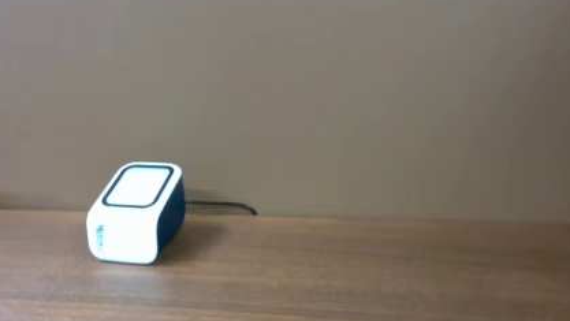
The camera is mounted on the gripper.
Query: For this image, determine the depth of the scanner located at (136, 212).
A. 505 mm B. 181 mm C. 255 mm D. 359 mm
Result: A
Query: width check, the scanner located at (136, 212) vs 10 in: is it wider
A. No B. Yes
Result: A
